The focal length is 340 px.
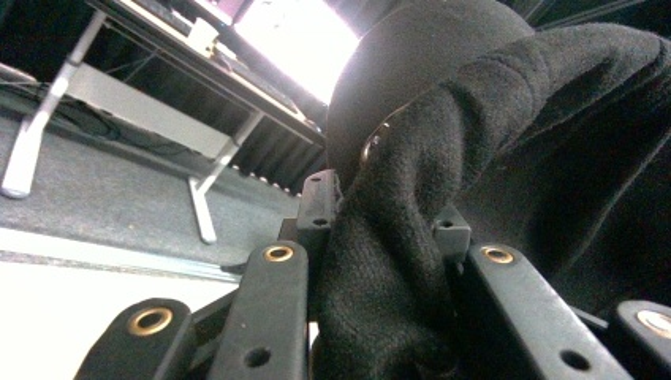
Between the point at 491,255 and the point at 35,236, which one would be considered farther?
the point at 35,236

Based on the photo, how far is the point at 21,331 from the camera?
1.144 feet

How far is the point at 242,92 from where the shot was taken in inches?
43.50

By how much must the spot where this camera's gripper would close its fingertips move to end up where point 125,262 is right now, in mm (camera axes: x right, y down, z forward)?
(-773, 253, 1128)

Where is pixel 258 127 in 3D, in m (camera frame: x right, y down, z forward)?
(-0.501, -0.410, 2.240)

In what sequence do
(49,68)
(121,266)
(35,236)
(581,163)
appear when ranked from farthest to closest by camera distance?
(49,68) → (121,266) → (35,236) → (581,163)

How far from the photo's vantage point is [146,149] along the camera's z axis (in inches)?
74.23

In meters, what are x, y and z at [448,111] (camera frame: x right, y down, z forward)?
(0.026, -0.018, 0.080)

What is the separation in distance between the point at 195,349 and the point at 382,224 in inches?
1.69

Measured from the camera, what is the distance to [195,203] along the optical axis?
177.5cm

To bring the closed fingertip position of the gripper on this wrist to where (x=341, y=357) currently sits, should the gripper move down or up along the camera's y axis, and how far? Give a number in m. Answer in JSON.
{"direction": "down", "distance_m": 0.024}

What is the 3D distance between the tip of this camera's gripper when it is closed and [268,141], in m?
2.291

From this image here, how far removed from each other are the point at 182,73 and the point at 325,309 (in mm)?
1932

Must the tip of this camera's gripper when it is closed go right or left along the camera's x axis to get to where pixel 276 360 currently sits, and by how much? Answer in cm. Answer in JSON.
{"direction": "left", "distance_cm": 1.8}

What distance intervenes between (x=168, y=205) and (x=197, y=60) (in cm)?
89.7

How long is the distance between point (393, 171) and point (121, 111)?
5.662 ft

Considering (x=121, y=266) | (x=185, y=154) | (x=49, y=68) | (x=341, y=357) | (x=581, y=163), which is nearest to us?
(x=341, y=357)

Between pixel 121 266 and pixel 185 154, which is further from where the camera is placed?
pixel 185 154

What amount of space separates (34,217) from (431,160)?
1471mm

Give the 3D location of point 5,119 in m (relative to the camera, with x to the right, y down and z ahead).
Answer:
(-1.296, -0.278, 1.340)

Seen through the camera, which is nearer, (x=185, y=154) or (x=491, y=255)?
(x=491, y=255)

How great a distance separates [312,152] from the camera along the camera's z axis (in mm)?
2515

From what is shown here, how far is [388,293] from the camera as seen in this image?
7.0 cm

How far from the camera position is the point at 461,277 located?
76 millimetres

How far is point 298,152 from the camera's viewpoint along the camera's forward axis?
2.475 metres

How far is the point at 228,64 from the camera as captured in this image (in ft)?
4.200

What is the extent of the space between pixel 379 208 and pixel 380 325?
0.078 feet
